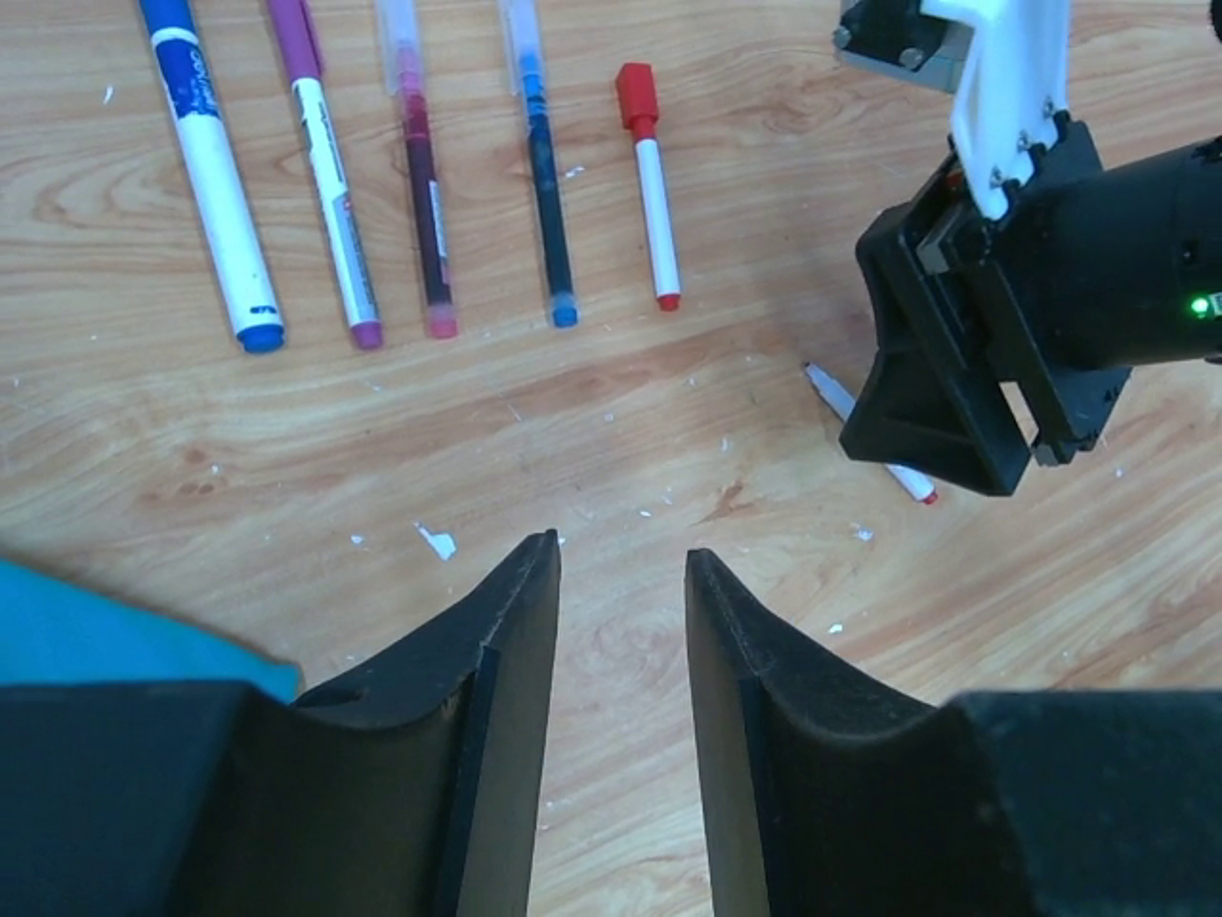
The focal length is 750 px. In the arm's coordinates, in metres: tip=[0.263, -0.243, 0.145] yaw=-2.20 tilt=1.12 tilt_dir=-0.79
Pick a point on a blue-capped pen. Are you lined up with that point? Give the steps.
Blue-capped pen: pixel (524, 46)
Where the gripper would land if lowered straight down: (507, 589)
Offset right in the picture ~ -0.010 m (measured parallel to the ground, though from here the point appears right of the landing spot)
Offset up in the picture ~ 0.216 m
Picture right, in the arm's axes = (cos(yaw), sin(yaw)) = (cos(-2.20), sin(-2.20)) = (-0.589, -0.808)
Picture up, in the arm's axes = (-sin(yaw), cos(yaw)) = (0.808, -0.589)
Move = offset right * picture right + offset up * picture up = -0.010 * (-0.589, -0.808) + 0.216 * (0.808, -0.589) = (0.180, -0.119) m
Goal = tip + move = (0.263, -0.243) + (0.180, -0.119) = (0.443, -0.362) m
Distance to move = sqrt(0.180**2 + (-0.119)**2) = 0.216 m
Lined up (within 0.02 m)? 0.216 >= 0.02, so no
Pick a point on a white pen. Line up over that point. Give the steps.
White pen: pixel (833, 392)
Where the gripper would land if lowered straight down: (507, 589)
Offset right in the picture ~ 0.135 m
Offset up in the picture ~ 0.090 m
Picture right, in the arm's axes = (cos(yaw), sin(yaw)) = (cos(-2.20), sin(-2.20)) = (-0.589, -0.808)
Picture up, in the arm's axes = (-sin(yaw), cos(yaw)) = (0.808, -0.589)
Move = offset right * picture right + offset up * picture up = 0.135 * (-0.589, -0.808) + 0.090 * (0.808, -0.589) = (-0.007, -0.162) m
Goal = tip + move = (0.263, -0.243) + (-0.007, -0.162) = (0.256, -0.405) m
Distance to move = sqrt((-0.007)**2 + (-0.162)**2) = 0.162 m
Lined up to begin with (within 0.02 m)? 0.162 >= 0.02, so no
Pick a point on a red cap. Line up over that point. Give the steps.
Red cap: pixel (634, 85)
Where the gripper would land if lowered straight down: (507, 589)
Offset right in the picture ~ 0.037 m
Offset up in the picture ~ 0.207 m
Picture right, in the arm's axes = (cos(yaw), sin(yaw)) = (cos(-2.20), sin(-2.20)) = (-0.589, -0.808)
Picture up, in the arm's axes = (-sin(yaw), cos(yaw)) = (0.808, -0.589)
Move = offset right * picture right + offset up * picture up = 0.037 * (-0.589, -0.808) + 0.207 * (0.808, -0.589) = (0.145, -0.152) m
Goal = tip + move = (0.263, -0.243) + (0.145, -0.152) = (0.408, -0.395) m
Distance to move = sqrt(0.145**2 + (-0.152)**2) = 0.210 m
Lined up to begin with (within 0.02 m)? 0.210 >= 0.02, so no
